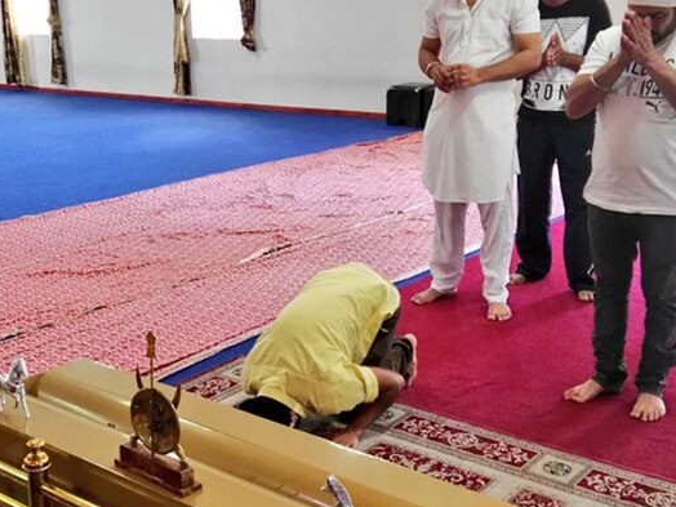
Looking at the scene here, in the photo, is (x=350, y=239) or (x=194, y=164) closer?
(x=350, y=239)

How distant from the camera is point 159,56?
1103cm

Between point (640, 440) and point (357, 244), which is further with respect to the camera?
point (357, 244)

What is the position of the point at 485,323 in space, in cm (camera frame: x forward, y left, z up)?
(351, -54, -26)

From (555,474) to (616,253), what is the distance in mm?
653

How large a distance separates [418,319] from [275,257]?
1.10 m

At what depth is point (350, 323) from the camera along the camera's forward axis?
8.29 ft

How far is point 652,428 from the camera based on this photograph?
104 inches

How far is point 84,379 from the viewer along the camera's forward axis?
192 centimetres

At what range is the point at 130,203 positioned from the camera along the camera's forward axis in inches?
222

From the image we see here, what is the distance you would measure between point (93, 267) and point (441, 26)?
193 centimetres

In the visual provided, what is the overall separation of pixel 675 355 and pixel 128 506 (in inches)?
68.5

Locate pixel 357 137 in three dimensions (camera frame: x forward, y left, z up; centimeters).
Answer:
(818, -17, 100)

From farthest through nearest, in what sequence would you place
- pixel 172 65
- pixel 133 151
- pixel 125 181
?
1. pixel 172 65
2. pixel 133 151
3. pixel 125 181

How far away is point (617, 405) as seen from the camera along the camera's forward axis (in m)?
2.79

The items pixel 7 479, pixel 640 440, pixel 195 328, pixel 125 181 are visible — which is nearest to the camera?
pixel 7 479

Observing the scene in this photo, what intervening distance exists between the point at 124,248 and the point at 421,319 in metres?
1.75

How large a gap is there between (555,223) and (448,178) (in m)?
1.76

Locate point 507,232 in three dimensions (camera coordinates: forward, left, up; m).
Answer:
(3.53, -0.63, 0.08)

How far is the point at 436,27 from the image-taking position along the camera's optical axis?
3509 mm

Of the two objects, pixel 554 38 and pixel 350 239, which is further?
pixel 350 239

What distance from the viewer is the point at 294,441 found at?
64.0 inches

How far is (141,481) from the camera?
4.90ft
